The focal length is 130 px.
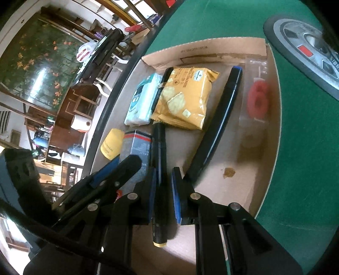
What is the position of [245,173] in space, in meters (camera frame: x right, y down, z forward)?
(0.065, 0.027, 0.087)

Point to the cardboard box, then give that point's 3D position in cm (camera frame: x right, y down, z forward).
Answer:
(273, 127), at (9.0, -1.0, 7.9)

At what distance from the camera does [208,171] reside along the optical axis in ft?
0.350

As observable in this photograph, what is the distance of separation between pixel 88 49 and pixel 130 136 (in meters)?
1.739

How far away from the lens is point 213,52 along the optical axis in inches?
4.79

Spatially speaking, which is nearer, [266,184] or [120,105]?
[266,184]

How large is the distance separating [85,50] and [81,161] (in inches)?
72.69

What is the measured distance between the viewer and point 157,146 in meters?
0.137

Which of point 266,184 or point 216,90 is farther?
point 216,90

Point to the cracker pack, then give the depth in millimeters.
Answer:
(187, 99), 113 millimeters

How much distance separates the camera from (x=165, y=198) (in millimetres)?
117

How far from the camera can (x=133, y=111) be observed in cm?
15.9

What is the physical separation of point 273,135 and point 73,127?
2599 millimetres

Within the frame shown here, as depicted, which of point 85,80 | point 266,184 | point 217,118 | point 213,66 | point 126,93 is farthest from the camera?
point 85,80

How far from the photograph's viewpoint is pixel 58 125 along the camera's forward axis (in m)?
1.883

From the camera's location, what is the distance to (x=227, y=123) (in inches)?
4.12

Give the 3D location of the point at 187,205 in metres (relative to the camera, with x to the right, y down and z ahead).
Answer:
(0.015, 0.042, 0.075)

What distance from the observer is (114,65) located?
206.7cm

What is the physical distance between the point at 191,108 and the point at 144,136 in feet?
0.203
